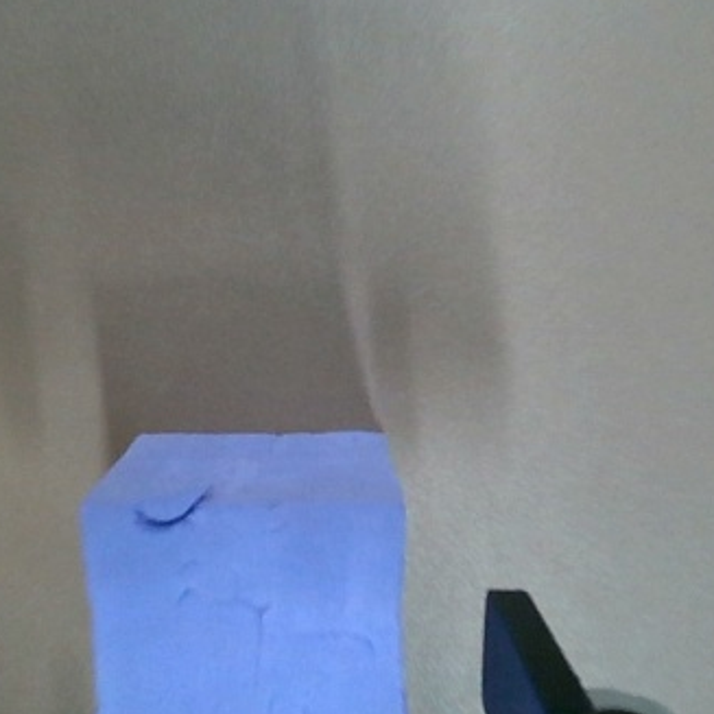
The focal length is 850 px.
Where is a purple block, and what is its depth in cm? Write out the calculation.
Pixel: (243, 553)
Endpoints: (93, 623), (401, 615)
Size in the image = √((401 - 93)² + (623 - 615)²) = 308 px
Physical size ≈ 5.3 cm
Distance = focal length · physical size / size in the image = 850 · 5.3 / 308 = 14.6 cm
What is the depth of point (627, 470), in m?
0.21
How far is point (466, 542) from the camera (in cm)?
21.3
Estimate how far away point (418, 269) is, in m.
0.21
